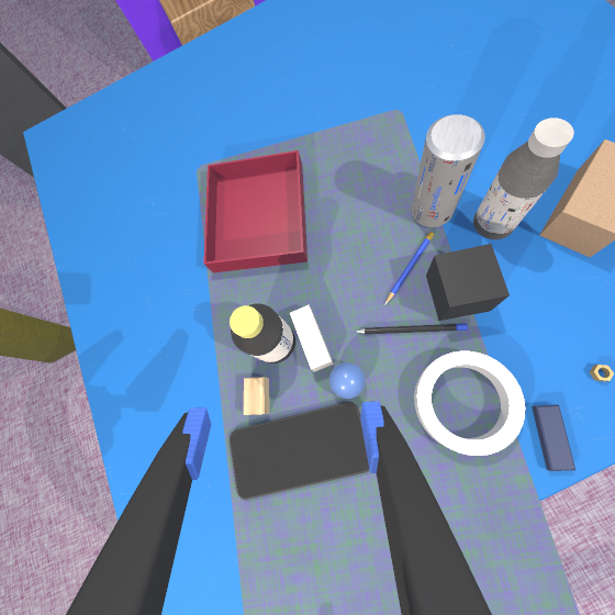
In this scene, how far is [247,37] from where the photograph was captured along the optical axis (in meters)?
0.603

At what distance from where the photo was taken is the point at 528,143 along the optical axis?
30.9cm

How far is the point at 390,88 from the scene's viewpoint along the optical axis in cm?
52.2

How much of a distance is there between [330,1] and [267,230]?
17.28 inches

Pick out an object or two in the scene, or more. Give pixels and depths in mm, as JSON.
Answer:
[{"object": "block", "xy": [311, 338], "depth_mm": 406}, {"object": "bottle", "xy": [261, 333], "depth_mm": 346}, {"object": "pen", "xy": [414, 328], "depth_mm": 409}, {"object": "ball", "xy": [347, 380], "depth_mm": 374}, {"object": "phone", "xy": [299, 450], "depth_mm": 392}]

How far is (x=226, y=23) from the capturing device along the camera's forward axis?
0.622 m

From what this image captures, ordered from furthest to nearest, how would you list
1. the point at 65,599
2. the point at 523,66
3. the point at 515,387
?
the point at 65,599 > the point at 523,66 > the point at 515,387

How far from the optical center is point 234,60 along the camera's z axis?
1.944 ft

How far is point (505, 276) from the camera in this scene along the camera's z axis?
416 mm

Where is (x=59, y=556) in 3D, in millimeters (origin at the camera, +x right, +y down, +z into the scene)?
(-931, 935, 1307)

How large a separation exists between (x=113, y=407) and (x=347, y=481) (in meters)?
0.311

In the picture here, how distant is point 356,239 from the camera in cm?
46.1

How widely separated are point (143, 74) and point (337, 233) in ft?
1.593

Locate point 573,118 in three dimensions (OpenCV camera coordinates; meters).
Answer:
(0.351, -0.250, 0.458)

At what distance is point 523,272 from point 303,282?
0.872 ft

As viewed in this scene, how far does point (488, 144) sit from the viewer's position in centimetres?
46.9

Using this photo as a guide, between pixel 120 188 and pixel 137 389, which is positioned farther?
pixel 120 188

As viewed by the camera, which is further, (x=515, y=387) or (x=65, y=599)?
(x=65, y=599)
